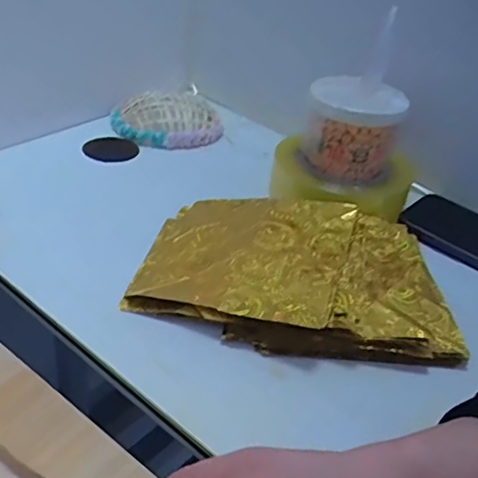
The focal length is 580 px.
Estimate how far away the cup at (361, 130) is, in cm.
54.4
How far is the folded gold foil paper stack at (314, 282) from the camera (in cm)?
45.9
